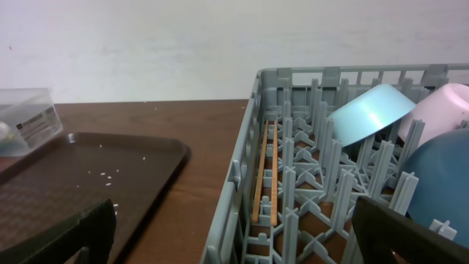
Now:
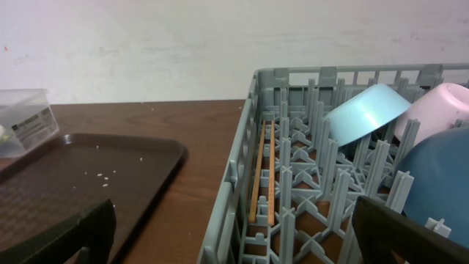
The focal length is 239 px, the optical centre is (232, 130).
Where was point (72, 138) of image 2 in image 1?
[75, 137]
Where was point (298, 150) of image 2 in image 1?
[301, 150]
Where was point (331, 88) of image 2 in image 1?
[335, 88]
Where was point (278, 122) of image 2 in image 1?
[281, 122]
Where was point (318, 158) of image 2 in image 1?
[321, 158]
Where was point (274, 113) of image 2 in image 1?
[277, 113]
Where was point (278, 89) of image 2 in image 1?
[281, 88]
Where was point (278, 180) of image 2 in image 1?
[281, 180]
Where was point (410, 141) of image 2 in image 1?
[414, 141]
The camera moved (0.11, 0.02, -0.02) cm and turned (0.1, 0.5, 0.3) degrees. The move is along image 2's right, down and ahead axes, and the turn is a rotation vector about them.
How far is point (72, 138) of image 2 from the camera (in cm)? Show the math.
Same point in image 1: (75, 137)
Lens distortion: small
Without the rotation = (75, 137) rotated by (-0.1, -0.5, -0.3) degrees = (72, 138)
Shift in x = 72 - 72 = 0 px, too small to triangulate
Depth: about 49.4 cm
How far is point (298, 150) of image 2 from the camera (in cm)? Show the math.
Same point in image 1: (301, 150)
Lens distortion: small
Without the rotation = (301, 150) rotated by (-0.1, -0.5, -0.3) degrees = (299, 150)
Shift in x = 299 - 298 = 1 px, too small to triangulate
Depth: about 38.4 cm
